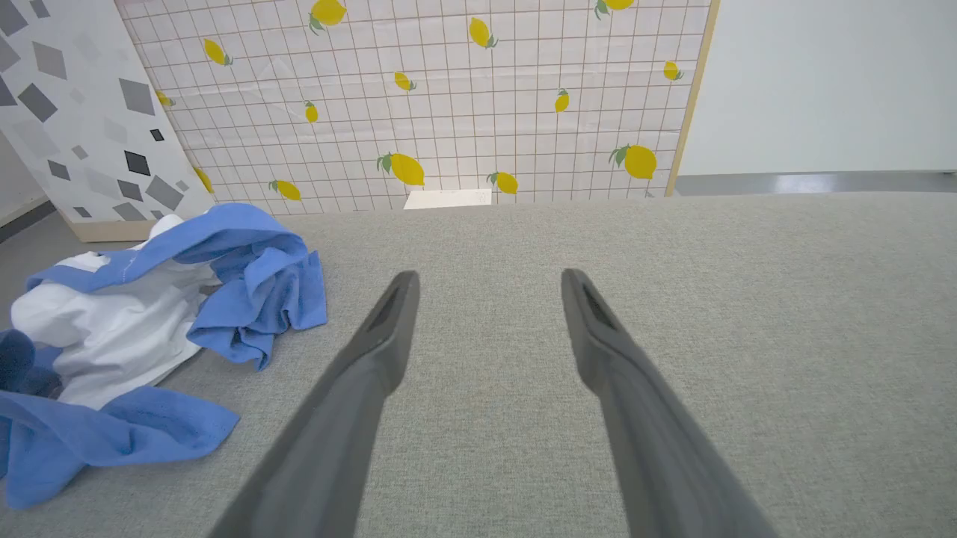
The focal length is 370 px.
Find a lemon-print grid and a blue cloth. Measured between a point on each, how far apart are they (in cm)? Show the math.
Lemon-print grid: pixel (476, 124), depth: about 86.0 cm
Blue cloth: pixel (267, 300), depth: about 27.1 cm
Difference in the image plane: about 37.7 cm
Depth difference = 86.0 - 27.1 = 58.9 cm
Total distance = sqrt(difference in the image plane^2 + depth difference^2) = sqrt(37.7^2 + 58.9^2) = 69.9 cm
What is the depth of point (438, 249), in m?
0.367
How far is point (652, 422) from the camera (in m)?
0.062
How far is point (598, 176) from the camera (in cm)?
92.1
